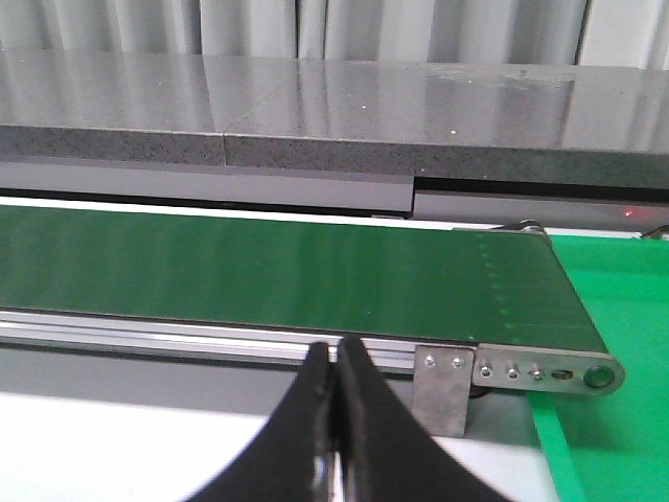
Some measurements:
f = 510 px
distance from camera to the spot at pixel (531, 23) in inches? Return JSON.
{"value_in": 44.3}

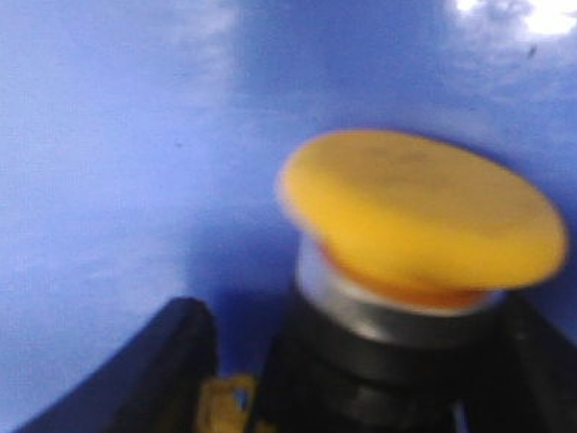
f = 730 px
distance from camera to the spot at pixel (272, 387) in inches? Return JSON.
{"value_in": 4.3}

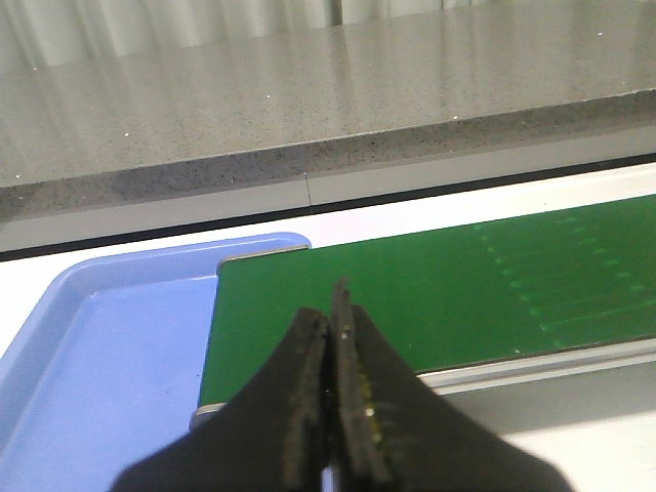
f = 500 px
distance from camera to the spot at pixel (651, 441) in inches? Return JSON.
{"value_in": 12.6}

